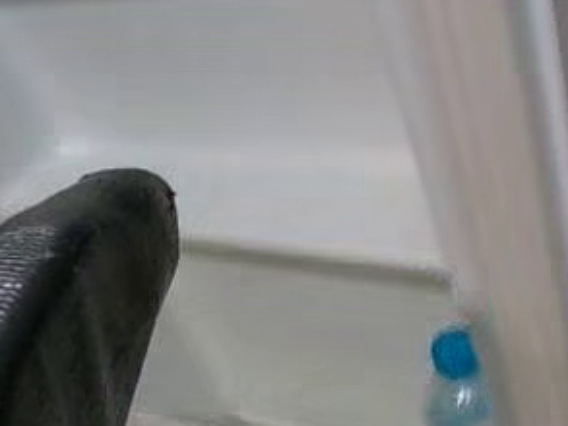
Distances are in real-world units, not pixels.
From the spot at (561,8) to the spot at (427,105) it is 7.5 cm.
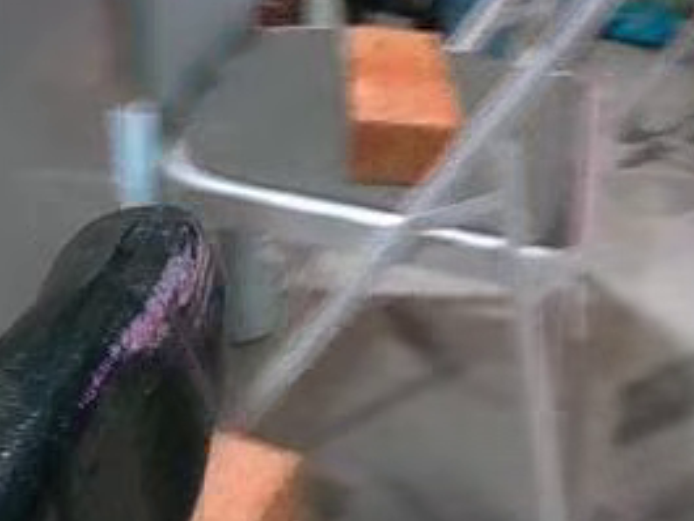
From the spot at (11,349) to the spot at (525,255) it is 82.6 cm.
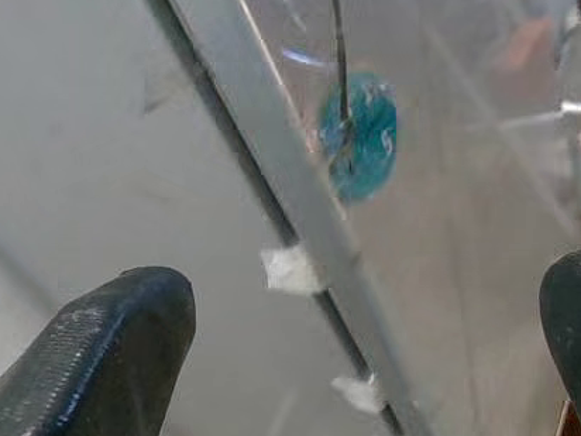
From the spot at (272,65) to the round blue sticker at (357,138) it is 7.2 cm.
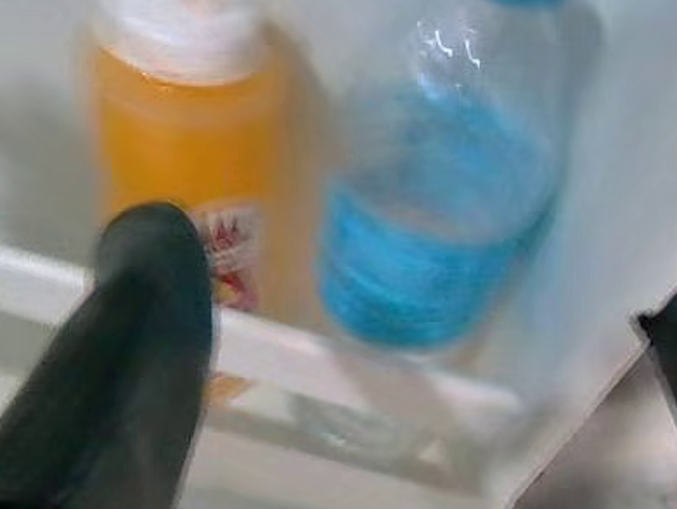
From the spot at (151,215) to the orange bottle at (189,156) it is 9.3 cm.
